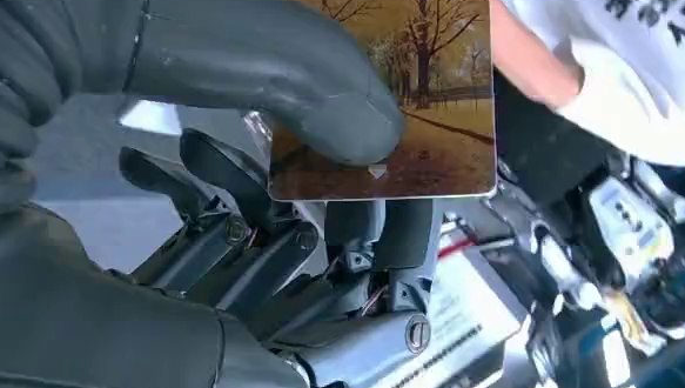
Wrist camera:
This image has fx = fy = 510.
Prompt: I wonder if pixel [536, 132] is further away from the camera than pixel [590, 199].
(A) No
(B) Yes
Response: A

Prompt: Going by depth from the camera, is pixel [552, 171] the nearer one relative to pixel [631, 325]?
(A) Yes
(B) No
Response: A

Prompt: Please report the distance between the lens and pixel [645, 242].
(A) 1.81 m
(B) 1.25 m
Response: A

